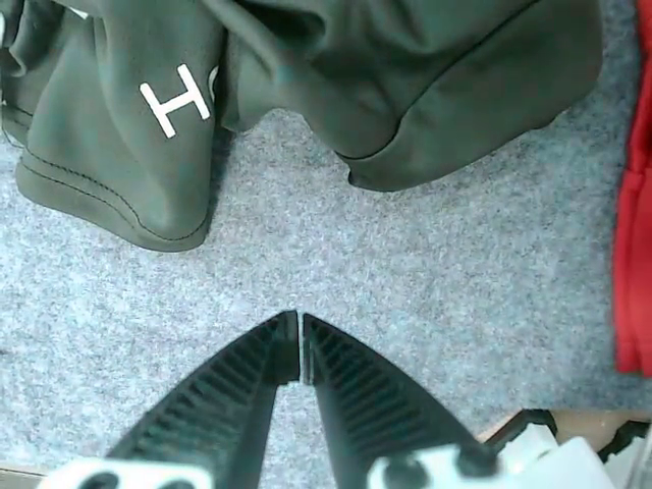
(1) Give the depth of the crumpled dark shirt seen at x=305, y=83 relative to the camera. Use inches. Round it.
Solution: About 5 inches
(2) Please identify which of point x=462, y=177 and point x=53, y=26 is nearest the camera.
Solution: Point x=53, y=26
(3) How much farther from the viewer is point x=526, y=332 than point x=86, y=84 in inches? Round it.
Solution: About 2 inches
